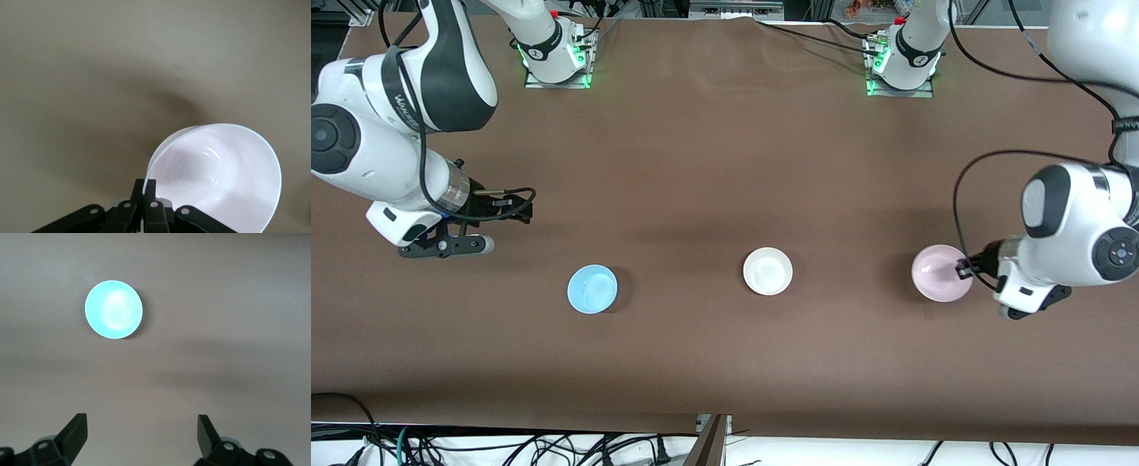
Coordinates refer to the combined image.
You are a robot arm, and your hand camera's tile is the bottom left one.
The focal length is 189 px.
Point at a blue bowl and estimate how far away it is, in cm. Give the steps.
Position in the image: (114, 309)
Edges: (87, 296), (140, 322)
Size in pixels = √((140 − 87)² + (322 − 296)²) = 59 px
Real size ≈ 12.1 cm
Depth = focal length × real size / size in pixels = 189 × 12.1 / 59 = 38.8 cm
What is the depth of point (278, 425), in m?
0.500
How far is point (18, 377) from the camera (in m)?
0.469
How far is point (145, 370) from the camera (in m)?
0.466
